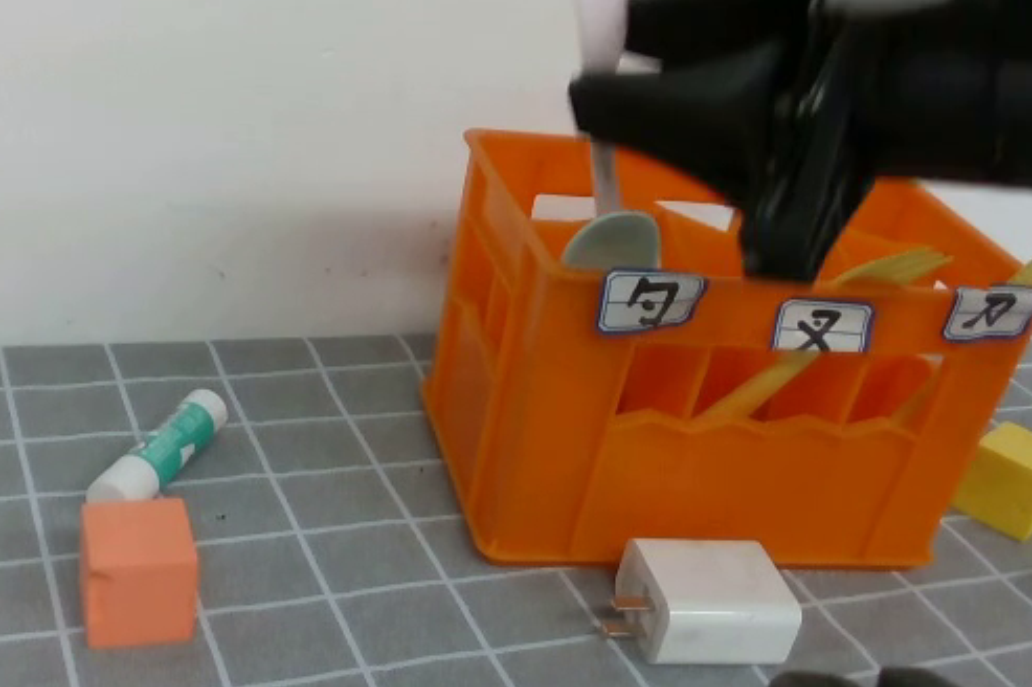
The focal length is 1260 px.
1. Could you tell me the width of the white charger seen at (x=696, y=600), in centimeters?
Close to 6.4 cm.
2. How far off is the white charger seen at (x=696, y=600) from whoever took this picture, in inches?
Looks like 18.2 in.
